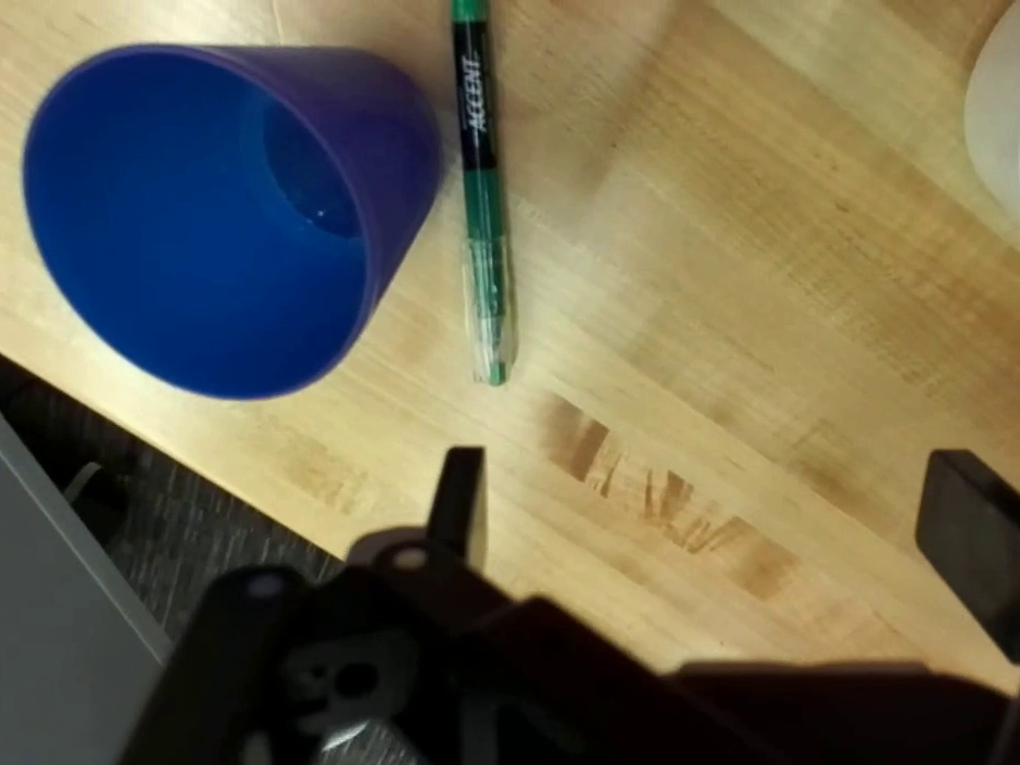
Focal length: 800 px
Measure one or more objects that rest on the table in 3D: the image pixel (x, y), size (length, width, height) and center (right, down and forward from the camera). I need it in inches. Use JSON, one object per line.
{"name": "blue plastic cup", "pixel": [229, 222], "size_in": [3.2, 3.1, 3.7], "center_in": [-2.3, -2.1, 8.8]}

